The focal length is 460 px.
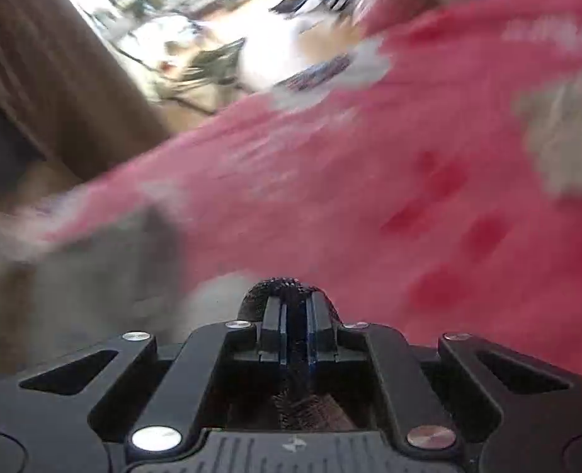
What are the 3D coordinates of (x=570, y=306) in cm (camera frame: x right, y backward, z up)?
(21.6, -31.6, -5.9)

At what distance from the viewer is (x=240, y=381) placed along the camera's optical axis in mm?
92

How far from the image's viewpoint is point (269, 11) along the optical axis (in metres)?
2.18

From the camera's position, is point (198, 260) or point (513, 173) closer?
point (513, 173)

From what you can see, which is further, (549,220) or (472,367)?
(549,220)

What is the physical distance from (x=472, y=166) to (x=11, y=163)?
1.60 metres

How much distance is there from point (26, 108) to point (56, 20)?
1.183 feet

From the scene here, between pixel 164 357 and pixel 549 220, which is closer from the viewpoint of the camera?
pixel 164 357

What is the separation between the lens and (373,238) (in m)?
0.46

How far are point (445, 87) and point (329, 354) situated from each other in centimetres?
53.3

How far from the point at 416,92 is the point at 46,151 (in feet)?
4.96

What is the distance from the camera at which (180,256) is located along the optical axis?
57.4 centimetres

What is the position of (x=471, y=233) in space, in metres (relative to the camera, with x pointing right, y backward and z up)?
(0.166, -0.410, 0.001)

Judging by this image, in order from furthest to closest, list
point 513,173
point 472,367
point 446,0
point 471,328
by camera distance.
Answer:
point 446,0
point 513,173
point 471,328
point 472,367

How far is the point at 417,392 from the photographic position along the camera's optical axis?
0.231ft

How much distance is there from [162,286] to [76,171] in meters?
1.43

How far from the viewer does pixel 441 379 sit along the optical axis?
8.3cm

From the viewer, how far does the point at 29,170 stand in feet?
5.08

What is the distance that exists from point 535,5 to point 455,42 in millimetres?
144

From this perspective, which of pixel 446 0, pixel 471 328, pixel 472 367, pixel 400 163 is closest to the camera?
pixel 472 367

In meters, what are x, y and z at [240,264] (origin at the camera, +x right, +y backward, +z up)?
(-0.057, -0.528, -0.032)

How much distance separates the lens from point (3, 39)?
132.6 centimetres

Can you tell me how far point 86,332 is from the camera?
0.52 m
